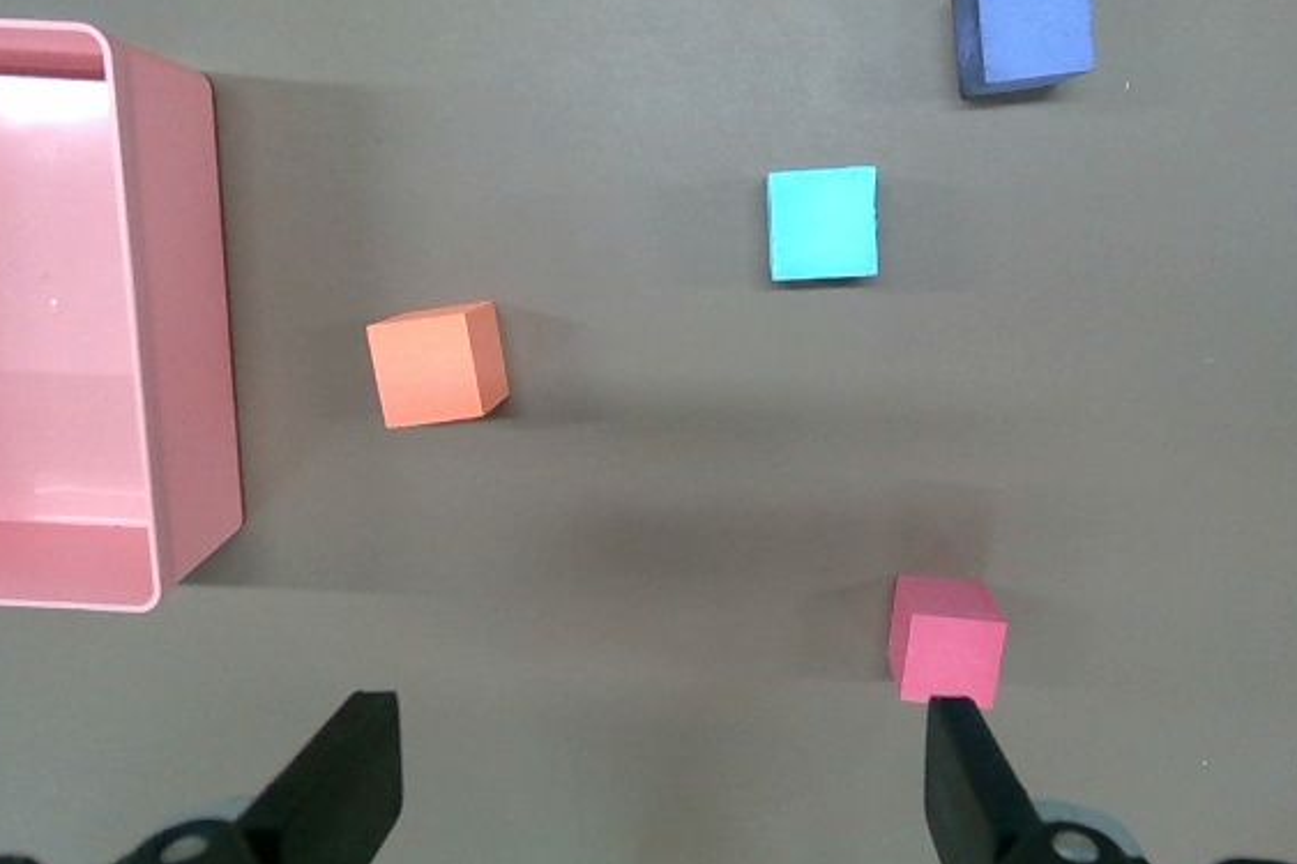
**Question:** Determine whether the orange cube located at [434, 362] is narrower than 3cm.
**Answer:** Nope

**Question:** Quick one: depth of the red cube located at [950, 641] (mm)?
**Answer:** 541mm, roughly.

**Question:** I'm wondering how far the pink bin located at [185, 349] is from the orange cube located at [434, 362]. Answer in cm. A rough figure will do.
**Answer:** I'd say 15cm.

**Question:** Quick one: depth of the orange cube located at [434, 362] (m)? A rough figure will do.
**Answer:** Approximately 0.52m.

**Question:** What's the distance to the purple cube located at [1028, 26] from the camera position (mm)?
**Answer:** Depth: 471mm.

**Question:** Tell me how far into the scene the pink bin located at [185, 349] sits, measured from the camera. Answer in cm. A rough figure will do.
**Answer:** Estimated at 52cm.

